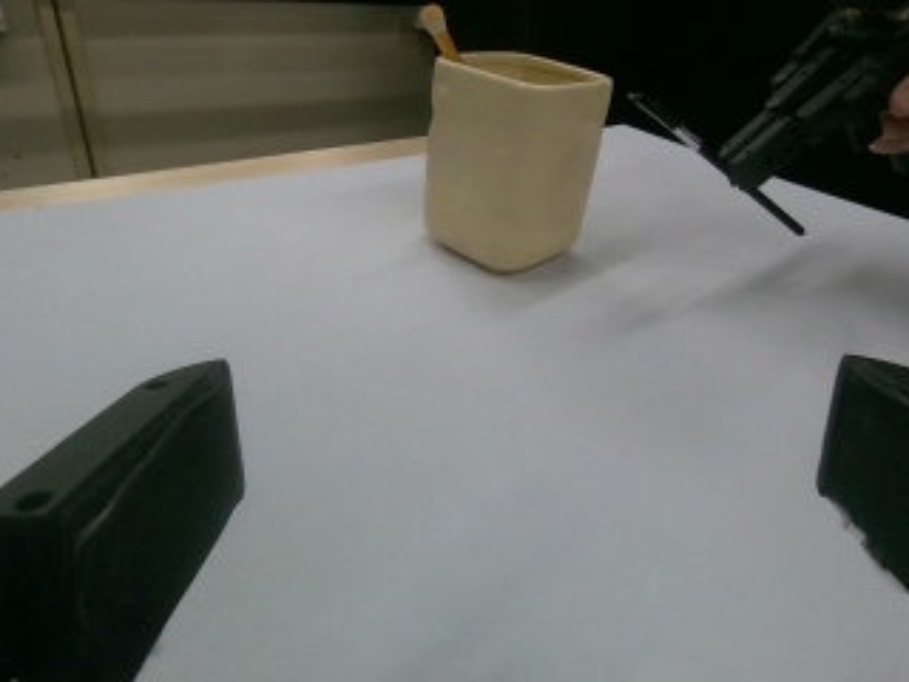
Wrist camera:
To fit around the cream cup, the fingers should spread 9.7 cm.
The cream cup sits 32.8 cm from the camera.
